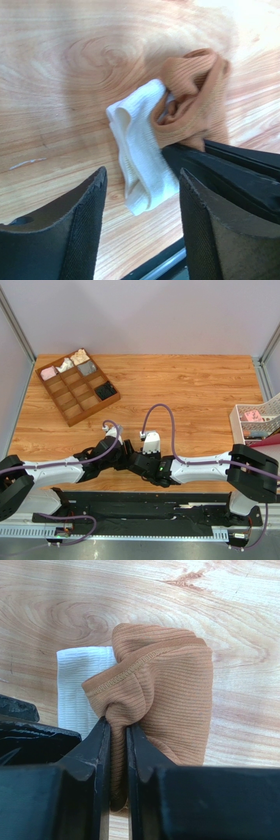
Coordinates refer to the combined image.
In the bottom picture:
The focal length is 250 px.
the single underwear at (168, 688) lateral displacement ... right by 0.9 inches
